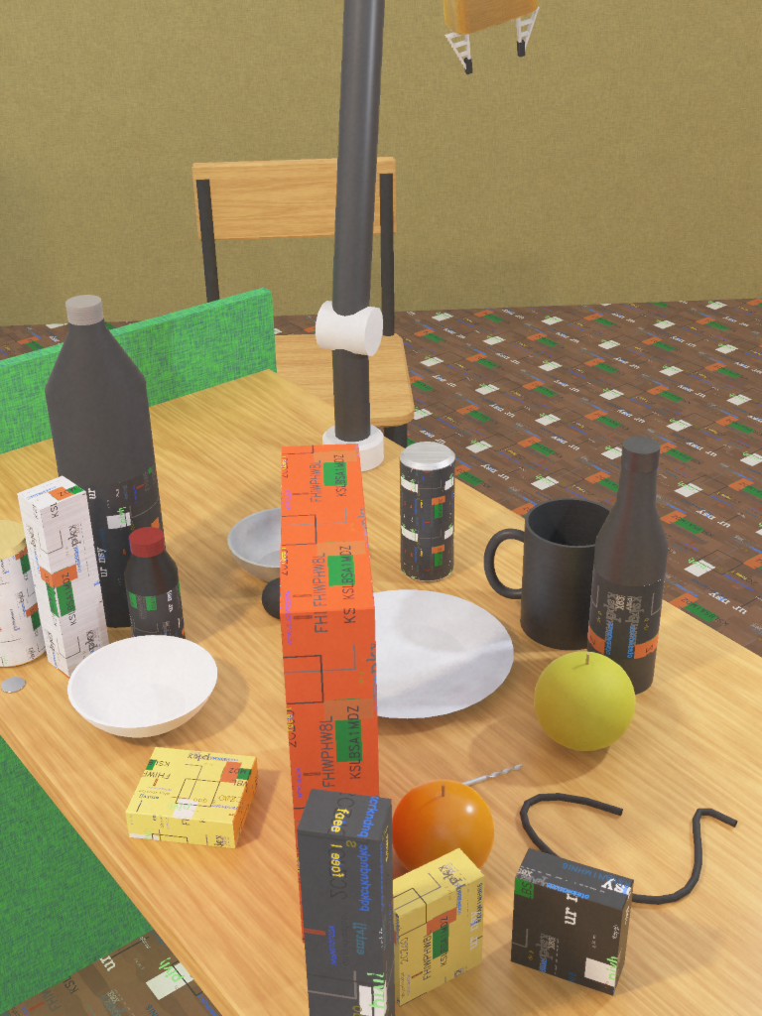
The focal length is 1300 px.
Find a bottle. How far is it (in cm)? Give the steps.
Pixel: (153, 586)
Opposite edges: (145, 527), (158, 634)
Size in the image = √((158 - 145)² + (634 - 527)²) = 108 px
True size ≈ 9.9 cm
Depth = focal length · true size / size in the image = 1300 · 9.9 / 108 = 119.2 cm
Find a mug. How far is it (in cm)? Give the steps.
Pixel: (554, 570)
Opposite edges: (529, 636), (553, 499)
Size in the image = √((553 - 529)² + (636 - 499)²) = 139 px
True size ≈ 12.8 cm
Depth = focal length · true size / size in the image = 1300 · 12.8 / 139 = 119.7 cm
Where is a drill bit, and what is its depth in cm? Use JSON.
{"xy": [491, 776], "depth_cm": 103.9}
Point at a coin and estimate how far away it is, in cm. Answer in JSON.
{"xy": [13, 685], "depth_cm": 115.2}
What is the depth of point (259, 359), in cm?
171.2
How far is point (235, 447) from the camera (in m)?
1.536
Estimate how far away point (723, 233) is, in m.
4.133
